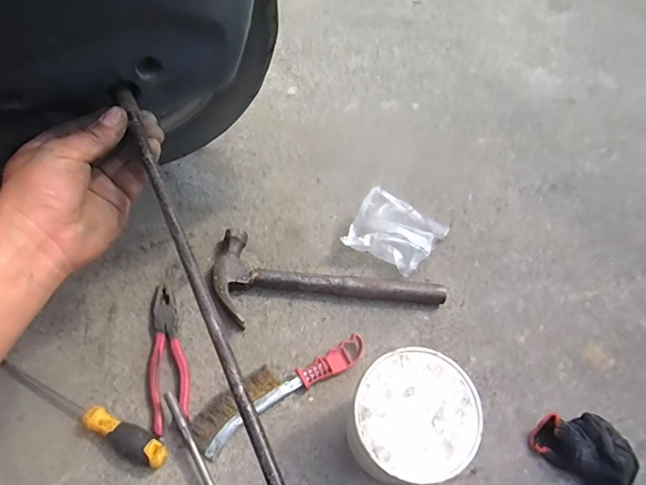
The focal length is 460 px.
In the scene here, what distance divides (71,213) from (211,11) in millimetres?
186

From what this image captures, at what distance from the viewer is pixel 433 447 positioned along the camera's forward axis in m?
0.427

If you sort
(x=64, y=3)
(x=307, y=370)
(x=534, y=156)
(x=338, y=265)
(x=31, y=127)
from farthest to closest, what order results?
(x=534, y=156)
(x=338, y=265)
(x=307, y=370)
(x=31, y=127)
(x=64, y=3)

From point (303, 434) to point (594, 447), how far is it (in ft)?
1.073

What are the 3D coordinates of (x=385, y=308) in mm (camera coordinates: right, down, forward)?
(86, 90, 632)

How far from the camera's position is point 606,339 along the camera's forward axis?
62.3 centimetres

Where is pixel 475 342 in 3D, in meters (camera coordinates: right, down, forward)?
(0.203, 0.133, 0.614)

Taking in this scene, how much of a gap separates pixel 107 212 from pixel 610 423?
0.608 metres

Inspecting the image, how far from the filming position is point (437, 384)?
0.453 meters

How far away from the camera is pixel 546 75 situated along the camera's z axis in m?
0.902

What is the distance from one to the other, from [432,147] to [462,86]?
0.187 m

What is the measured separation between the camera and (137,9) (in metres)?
0.329

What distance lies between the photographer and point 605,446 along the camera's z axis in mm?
510

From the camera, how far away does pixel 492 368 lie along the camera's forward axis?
60.0 centimetres

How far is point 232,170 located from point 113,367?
1.111 ft

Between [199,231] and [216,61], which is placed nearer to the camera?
[216,61]

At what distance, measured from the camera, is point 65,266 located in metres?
0.331

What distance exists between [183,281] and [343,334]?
0.230 m

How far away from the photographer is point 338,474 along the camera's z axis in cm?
52.4

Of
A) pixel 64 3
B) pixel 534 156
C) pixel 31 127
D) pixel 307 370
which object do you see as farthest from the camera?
pixel 534 156

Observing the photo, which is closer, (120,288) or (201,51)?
(201,51)

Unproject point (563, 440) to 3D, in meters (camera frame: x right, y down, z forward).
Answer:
(0.275, 0.226, 0.527)

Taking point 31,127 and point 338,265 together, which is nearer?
point 31,127
